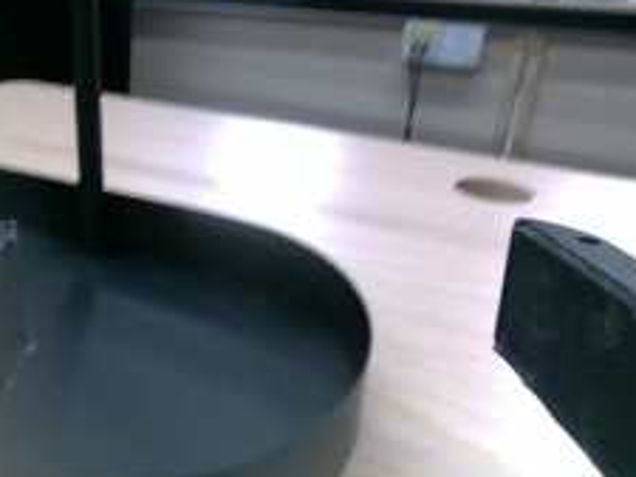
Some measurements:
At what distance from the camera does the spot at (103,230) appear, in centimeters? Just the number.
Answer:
27.8
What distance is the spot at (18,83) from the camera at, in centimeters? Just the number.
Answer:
64.6
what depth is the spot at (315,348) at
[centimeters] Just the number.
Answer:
23.1
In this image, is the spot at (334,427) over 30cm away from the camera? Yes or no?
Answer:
No
